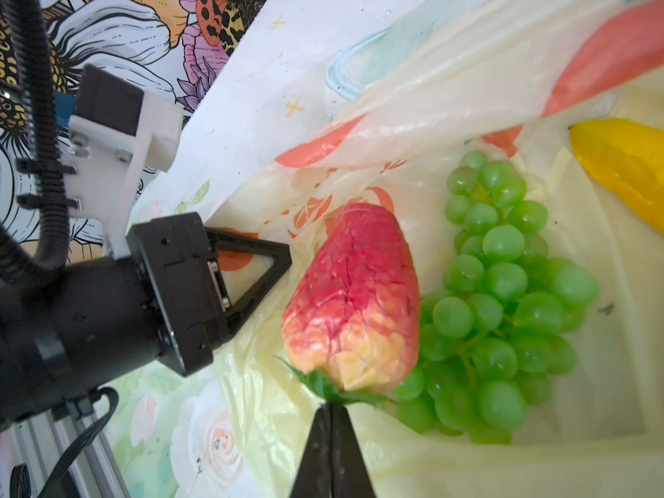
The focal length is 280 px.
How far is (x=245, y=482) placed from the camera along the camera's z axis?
0.20m

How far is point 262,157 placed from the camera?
0.981 ft

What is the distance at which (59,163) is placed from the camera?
130mm

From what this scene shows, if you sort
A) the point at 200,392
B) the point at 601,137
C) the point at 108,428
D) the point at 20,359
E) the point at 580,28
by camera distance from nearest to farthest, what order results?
the point at 580,28
the point at 20,359
the point at 601,137
the point at 200,392
the point at 108,428

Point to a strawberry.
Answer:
(353,292)

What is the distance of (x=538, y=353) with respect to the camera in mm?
123

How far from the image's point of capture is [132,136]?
14.6cm

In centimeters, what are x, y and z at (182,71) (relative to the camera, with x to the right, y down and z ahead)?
(-21.2, -23.5, 40.8)

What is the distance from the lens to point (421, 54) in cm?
9.8

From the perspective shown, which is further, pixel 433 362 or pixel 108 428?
pixel 108 428

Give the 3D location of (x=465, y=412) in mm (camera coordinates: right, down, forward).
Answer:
(58, 66, 117)

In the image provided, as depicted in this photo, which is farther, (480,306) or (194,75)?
(194,75)

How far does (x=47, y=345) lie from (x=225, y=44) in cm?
46.5

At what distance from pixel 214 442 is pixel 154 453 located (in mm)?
70

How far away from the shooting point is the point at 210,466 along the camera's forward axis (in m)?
0.21

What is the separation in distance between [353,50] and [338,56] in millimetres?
16

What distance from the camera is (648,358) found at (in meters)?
0.14

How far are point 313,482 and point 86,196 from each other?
0.16 meters
